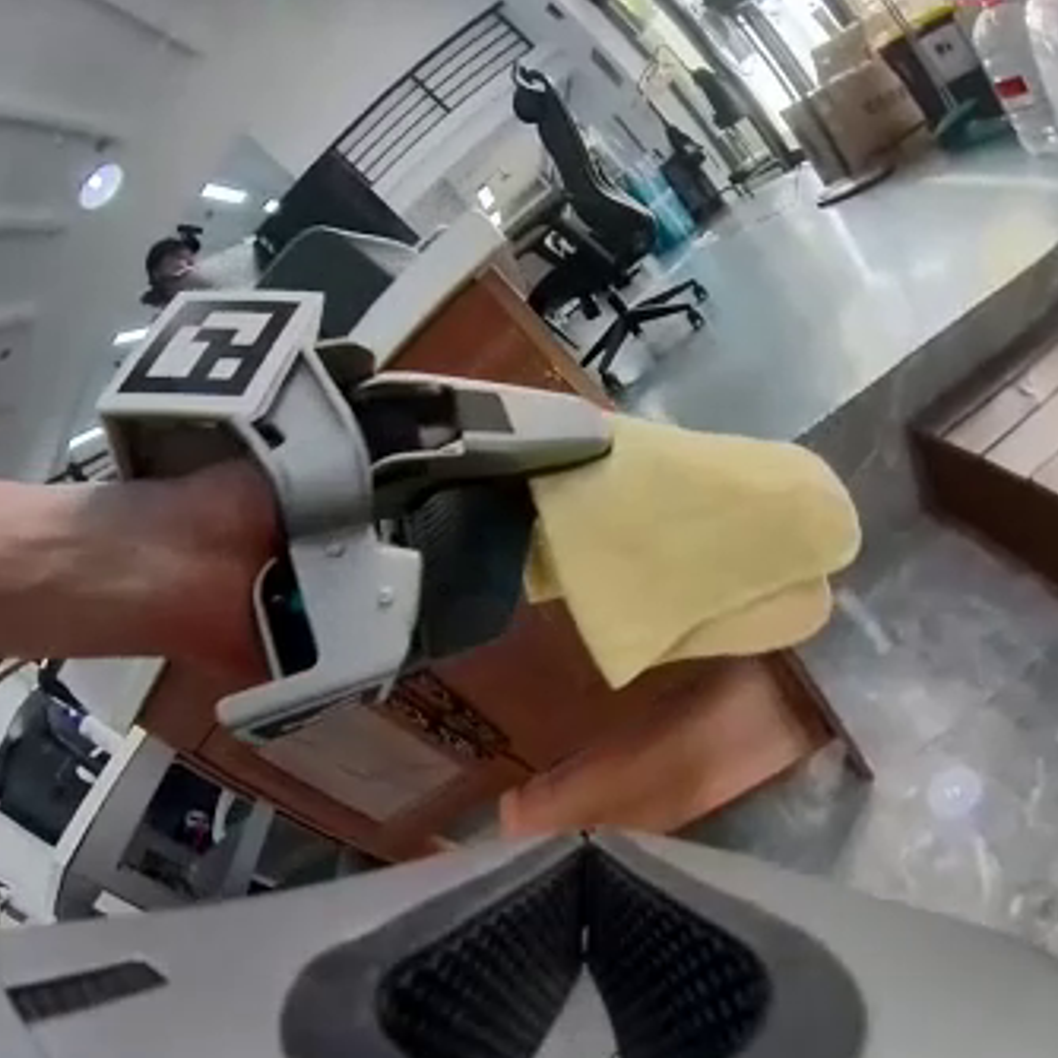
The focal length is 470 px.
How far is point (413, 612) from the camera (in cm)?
15.0
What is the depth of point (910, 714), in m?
0.629
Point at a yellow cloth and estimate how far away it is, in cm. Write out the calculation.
Location: (685, 543)
Opposite edges: (536, 537), (827, 586)
Apparent size = sqrt((827 - 536)**2 + (586 - 537)**2) = 295 px
True size ~ 13.7 cm
Distance = focal length * true size / apparent size = 470 * 13.7 / 295 = 21.8 cm
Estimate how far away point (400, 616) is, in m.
0.147
